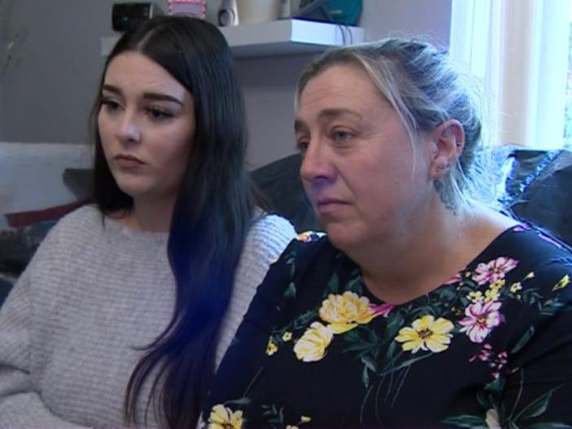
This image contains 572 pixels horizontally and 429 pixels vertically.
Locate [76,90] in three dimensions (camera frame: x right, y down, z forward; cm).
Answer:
(-92, -55, 341)

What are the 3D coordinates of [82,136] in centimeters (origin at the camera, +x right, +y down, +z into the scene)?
(-89, -34, 338)

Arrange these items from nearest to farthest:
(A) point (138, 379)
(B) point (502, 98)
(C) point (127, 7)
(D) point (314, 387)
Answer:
(D) point (314, 387) → (A) point (138, 379) → (B) point (502, 98) → (C) point (127, 7)

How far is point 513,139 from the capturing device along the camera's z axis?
5.86ft

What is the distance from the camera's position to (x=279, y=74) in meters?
2.45

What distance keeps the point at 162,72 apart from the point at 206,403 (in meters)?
0.50

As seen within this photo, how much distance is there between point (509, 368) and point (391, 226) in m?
0.21

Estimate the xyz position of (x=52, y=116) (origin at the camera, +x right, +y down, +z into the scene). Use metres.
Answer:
(-1.08, -0.45, 3.58)

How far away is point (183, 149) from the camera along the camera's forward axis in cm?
122

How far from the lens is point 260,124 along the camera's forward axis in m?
2.54

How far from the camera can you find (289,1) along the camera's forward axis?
2.20 metres

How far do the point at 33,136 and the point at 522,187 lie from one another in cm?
283

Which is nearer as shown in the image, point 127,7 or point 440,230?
point 440,230

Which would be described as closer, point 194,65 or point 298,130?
point 298,130

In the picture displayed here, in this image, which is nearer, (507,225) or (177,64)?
(507,225)

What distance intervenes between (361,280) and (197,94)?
0.41 meters

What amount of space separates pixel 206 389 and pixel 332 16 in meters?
1.30

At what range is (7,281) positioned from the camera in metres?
1.86

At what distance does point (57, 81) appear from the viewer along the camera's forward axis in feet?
11.5

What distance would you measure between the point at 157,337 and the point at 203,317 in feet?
0.26

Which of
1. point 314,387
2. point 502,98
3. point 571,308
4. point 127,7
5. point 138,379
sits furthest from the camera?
point 127,7

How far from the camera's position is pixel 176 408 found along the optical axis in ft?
3.70

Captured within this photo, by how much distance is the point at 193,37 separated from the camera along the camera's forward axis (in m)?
1.23
